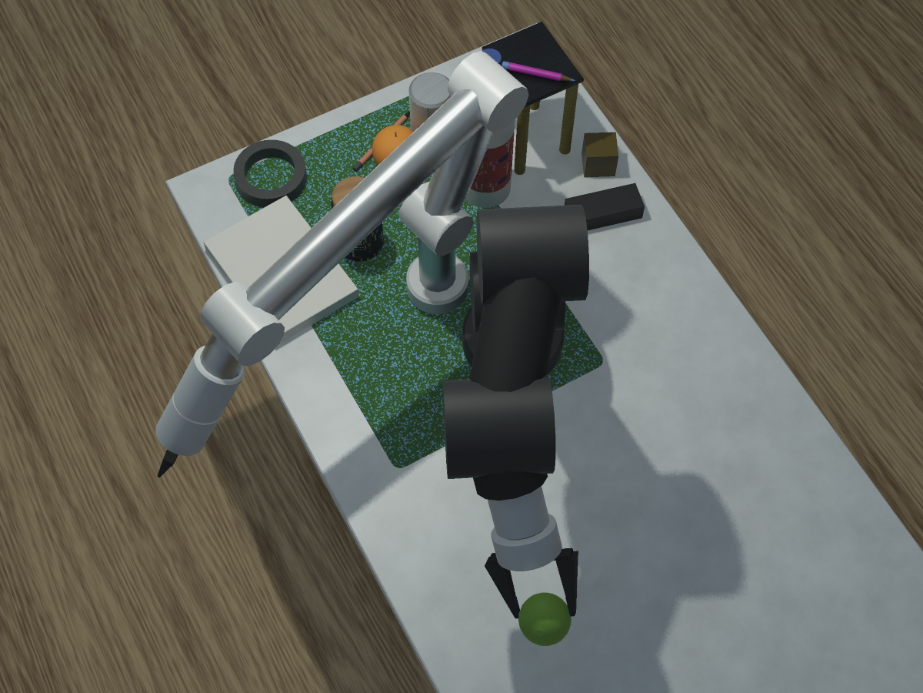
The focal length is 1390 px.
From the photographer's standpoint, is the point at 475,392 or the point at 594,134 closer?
the point at 475,392

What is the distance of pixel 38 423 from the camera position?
9.204ft

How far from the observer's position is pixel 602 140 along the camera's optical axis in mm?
2073

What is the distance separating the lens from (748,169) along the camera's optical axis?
3100mm

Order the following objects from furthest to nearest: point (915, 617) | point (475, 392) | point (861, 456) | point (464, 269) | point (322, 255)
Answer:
point (861, 456)
point (464, 269)
point (915, 617)
point (322, 255)
point (475, 392)

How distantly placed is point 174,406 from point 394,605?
0.385 m

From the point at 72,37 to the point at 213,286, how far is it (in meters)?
0.782

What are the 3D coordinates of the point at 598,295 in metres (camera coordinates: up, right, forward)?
(0.074, 0.198, 2.009)

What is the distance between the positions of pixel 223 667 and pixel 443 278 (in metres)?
1.028

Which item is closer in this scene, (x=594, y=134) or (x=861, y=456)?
(x=594, y=134)

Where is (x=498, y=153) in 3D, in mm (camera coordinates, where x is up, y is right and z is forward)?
(273, 53, 1961)

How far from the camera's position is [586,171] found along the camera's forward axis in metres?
2.091

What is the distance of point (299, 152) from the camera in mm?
2095

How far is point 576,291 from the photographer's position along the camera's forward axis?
1551 millimetres

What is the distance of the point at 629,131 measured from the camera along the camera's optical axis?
3148mm

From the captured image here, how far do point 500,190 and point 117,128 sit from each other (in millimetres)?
1408

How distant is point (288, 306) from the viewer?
64.11 inches

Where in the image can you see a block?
(610,205)
